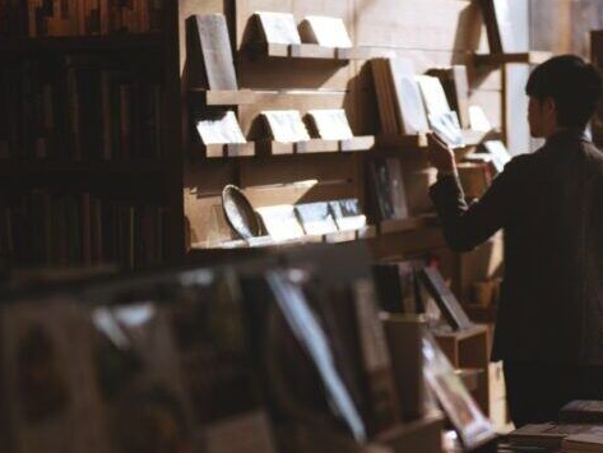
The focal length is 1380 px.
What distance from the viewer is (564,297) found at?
169 inches

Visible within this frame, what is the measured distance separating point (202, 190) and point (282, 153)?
334mm

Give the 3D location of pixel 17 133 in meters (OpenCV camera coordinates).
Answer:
(-1.07, -0.35, 5.20)

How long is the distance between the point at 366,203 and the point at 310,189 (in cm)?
47

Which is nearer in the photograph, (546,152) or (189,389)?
(189,389)

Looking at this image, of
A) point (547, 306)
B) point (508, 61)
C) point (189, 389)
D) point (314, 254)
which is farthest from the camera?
point (508, 61)

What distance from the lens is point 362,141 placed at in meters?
5.34

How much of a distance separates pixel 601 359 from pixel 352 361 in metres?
2.53

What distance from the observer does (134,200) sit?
503 cm

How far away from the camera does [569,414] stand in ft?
12.0

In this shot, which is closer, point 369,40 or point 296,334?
point 296,334

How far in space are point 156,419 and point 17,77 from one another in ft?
12.5

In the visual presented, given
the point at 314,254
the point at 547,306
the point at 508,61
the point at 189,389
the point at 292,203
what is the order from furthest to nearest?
the point at 508,61, the point at 292,203, the point at 547,306, the point at 314,254, the point at 189,389

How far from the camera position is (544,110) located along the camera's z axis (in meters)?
4.45

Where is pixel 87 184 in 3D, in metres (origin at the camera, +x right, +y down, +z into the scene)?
(-0.82, -0.16, 5.30)

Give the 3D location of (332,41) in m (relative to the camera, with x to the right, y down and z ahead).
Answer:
(0.12, -0.71, 5.25)

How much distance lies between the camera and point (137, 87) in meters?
4.88

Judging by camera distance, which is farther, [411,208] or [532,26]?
[532,26]

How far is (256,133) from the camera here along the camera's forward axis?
4.88 metres

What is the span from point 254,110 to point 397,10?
50.4 inches

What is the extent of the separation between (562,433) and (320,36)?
7.24ft

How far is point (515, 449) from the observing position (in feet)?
11.1

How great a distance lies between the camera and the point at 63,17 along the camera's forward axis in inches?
200
